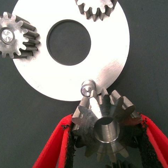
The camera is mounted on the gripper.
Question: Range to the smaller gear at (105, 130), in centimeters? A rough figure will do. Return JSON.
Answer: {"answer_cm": 8}

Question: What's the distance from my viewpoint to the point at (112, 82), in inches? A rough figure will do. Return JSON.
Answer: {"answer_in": 6}

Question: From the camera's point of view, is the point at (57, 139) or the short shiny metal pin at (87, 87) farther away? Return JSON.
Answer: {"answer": "short shiny metal pin at (87, 87)"}

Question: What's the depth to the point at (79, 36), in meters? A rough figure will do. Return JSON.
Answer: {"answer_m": 0.16}

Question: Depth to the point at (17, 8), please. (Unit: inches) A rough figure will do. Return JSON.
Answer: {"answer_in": 6}

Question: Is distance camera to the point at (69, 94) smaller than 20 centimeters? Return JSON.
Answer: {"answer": true}

